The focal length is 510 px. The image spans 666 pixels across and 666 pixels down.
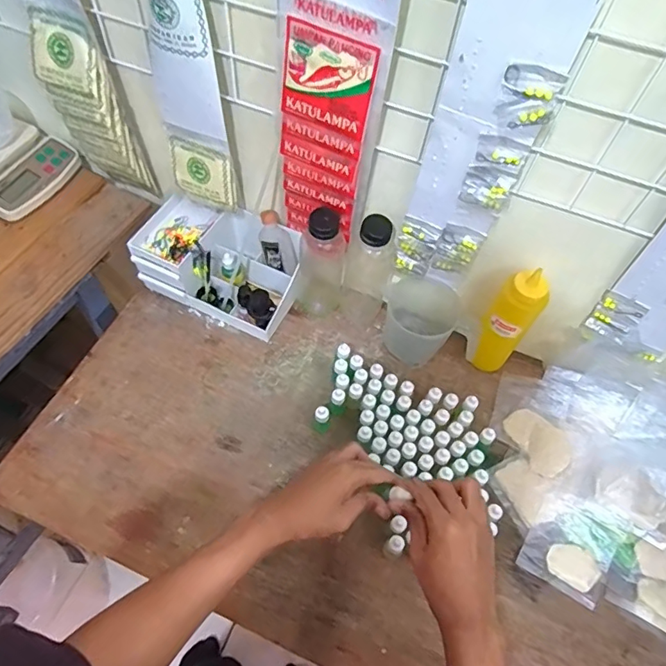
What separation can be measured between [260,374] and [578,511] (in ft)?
1.509

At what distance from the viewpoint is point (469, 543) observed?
0.436 m

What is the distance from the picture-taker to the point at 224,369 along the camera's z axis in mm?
744

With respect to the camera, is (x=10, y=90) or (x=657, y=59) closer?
(x=657, y=59)

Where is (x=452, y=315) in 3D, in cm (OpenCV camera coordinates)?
(17.2, -2.6, 73.7)

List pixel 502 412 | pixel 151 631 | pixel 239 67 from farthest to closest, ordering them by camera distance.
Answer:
pixel 502 412
pixel 239 67
pixel 151 631

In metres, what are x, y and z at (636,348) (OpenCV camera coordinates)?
(0.393, 0.020, 0.660)

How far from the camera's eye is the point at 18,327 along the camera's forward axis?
67.1cm

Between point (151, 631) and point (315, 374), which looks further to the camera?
point (315, 374)

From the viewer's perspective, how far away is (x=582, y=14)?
15.49 inches

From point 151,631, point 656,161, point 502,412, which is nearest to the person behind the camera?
point 151,631

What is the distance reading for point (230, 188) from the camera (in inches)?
27.68

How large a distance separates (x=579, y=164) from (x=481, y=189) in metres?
0.095

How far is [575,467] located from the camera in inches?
26.24

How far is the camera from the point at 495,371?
75.3 centimetres

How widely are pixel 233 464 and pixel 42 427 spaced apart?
0.869 feet

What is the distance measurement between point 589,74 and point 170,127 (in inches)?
19.10

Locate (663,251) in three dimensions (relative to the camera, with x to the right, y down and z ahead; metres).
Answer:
(0.345, -0.085, 0.530)

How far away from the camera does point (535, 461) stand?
683 mm

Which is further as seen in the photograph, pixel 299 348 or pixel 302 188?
pixel 299 348

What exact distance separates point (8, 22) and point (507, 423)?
0.849 m

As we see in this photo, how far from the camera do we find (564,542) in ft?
2.094

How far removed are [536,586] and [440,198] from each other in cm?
48.4
